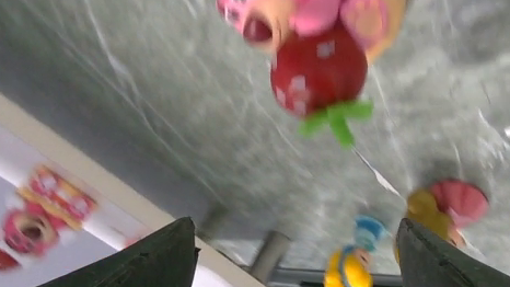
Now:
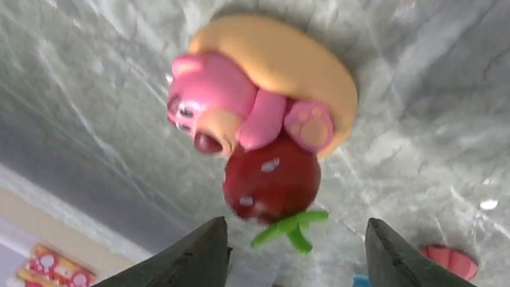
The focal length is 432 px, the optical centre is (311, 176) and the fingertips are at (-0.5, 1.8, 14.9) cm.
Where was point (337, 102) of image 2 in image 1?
[390, 0]
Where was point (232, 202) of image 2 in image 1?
[280, 88]
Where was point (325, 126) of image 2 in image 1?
[380, 18]
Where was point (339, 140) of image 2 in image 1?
[385, 44]
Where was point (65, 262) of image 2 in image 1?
[66, 185]
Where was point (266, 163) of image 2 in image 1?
[322, 46]
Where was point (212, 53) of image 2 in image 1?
out of view
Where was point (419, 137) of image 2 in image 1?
[459, 52]
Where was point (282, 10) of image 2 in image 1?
out of view
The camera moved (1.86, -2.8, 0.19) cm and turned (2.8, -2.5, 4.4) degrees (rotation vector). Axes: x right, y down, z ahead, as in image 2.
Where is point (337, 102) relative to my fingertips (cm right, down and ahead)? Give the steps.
Match in image 1: (390, 0)
Lens distortion: small
Corrected for the turn = (390, 0) rotated by (-2.8, 2.5, -4.4) degrees = (395, 17)
Shift in y = 17 - 102 = -85 px
Pixels from centre = 17 - 176 = -159 px
Depth = (focal length * move down - pixels from centre * move ahead) / shift = (432 * (-2.8) - (-159) * 0.19) / (-85) = (-1209.6 - (-30.21)) / (-85) = -1179.39 / (-85) = 13.9 cm
Right of the camera = (x - centre x) * depth / focal length = (337 - 311) * 13.9 / 432 = 0.8 cm
Down from the camera = (y - centre y) * depth / focal length = (102 - 176) * 13.9 / 432 = -2.4 cm
Offset = (right, down, depth) - fingertips = (0.8, -2.4, 13.9) - (-0.5, 1.8, 14.9) = (1.3, -4.2, -1.0) cm
Between the fingers? no
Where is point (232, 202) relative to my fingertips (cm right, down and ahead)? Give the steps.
Match in image 1: (280, 88)
Lens distortion: small
Corrected for the turn = (280, 88) rotated by (-2.8, 2.5, -4.4) degrees = (293, 112)
Shift in y = 112 - 202 = -90 px
Pixels from centre = 112 - 176 = -64 px
Depth = (focal length * move down - pixels from centre * move ahead) / shift = (432 * (-2.8) - (-64) * 0.19) / (-90) = (-1209.6 - (-12.16)) / (-90) = -1197.44 / (-90) = 13.3 cm
Right of the camera = (x - centre x) * depth / focal length = (232 - 311) * 13.3 / 432 = -2.4 cm
Down from the camera = (y - centre y) * depth / focal length = (202 - 176) * 13.3 / 432 = 0.8 cm
Offset = (right, down, depth) - fingertips = (-2.4, 0.8, 13.3) - (-0.5, 1.8, 14.9) = (-1.9, -1.0, -1.6) cm
Between the fingers? no
